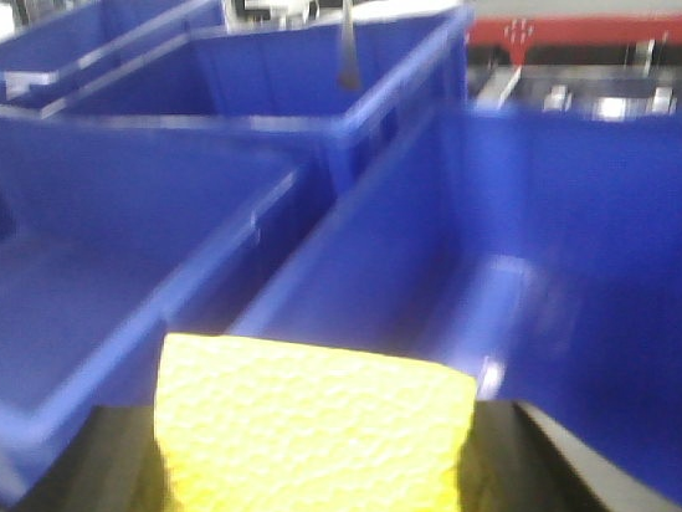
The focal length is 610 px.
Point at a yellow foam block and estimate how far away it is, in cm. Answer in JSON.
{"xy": [309, 479], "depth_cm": 10.9}
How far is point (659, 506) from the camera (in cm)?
8.0
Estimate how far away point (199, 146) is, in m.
0.621
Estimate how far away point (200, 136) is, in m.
0.619
